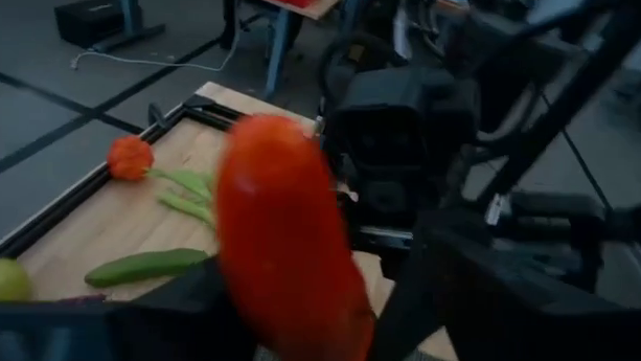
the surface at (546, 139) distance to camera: 62 cm
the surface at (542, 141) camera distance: 63 cm
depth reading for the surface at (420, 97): 17 cm
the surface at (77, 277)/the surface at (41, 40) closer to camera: the surface at (77, 277)
